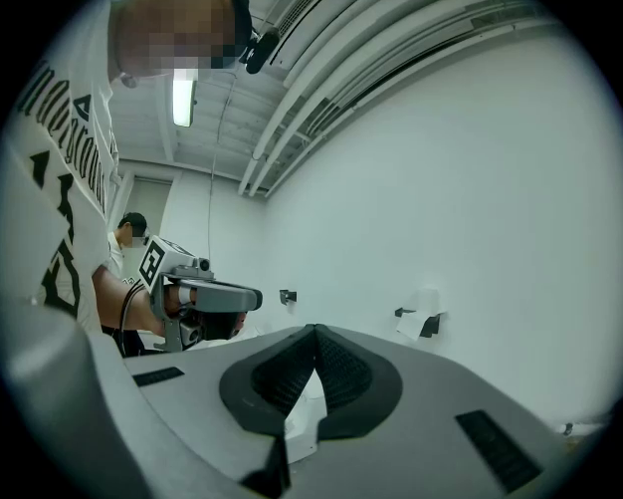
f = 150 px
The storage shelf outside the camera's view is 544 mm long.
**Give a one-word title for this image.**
Gripper

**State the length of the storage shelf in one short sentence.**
The storage shelf is 544 mm long.

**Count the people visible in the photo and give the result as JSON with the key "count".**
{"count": 2}

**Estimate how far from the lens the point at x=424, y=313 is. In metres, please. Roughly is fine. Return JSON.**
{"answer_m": 0.5}

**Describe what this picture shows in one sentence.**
A fisheye view from a gray gripper with black jaws shows a white room with pipes along the ceiling, a person close by on the left holding a similar device, and another person in the background.

